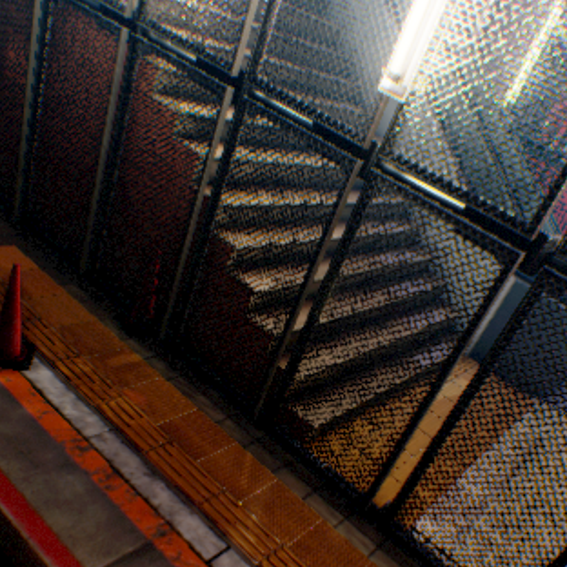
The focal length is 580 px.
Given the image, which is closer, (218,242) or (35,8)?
(218,242)

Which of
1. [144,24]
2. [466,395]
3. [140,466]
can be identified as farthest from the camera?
[144,24]

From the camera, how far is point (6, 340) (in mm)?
4760

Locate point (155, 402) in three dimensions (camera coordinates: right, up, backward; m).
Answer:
(-1.12, -1.06, -4.99)

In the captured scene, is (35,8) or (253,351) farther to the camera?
(35,8)

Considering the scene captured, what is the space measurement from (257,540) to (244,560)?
0.21m

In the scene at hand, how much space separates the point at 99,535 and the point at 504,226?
10.6 ft

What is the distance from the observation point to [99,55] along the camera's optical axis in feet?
18.7

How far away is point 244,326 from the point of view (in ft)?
16.5

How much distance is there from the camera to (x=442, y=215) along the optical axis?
3867mm

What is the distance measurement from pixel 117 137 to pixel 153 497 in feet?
10.9

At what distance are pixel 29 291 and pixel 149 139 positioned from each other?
76.2 inches

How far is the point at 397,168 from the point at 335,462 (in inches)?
102

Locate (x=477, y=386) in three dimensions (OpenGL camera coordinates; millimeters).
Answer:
(1298, -700, -3809)

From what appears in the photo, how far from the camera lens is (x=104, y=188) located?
5856mm

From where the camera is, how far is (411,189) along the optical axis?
4170mm

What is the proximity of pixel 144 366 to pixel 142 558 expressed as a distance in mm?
2150

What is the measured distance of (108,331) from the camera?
5724 millimetres

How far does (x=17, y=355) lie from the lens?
15.9ft

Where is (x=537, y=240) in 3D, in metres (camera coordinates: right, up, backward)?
(1.55, 0.24, -3.62)

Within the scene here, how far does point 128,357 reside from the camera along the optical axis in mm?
5459

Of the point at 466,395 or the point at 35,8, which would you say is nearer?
the point at 466,395

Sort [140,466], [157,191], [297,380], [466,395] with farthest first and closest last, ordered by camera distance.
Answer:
1. [157,191]
2. [297,380]
3. [140,466]
4. [466,395]
